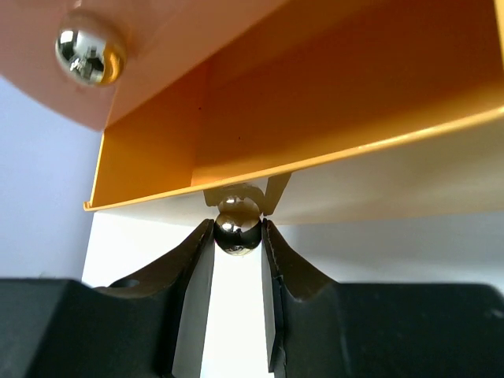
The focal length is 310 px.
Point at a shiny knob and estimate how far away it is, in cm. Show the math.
Position in the image: (90, 47)
Endpoints: (77, 80), (104, 22)
Apparent span = sqrt((104 - 77)^2 + (80 - 22)^2) = 64 px
Real span: about 2.2 cm
Distance = focal length * real span / apparent span = 310 * 2.2 / 64 = 10.7 cm
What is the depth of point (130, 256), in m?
0.562
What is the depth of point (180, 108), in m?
0.260
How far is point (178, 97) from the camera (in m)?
0.258
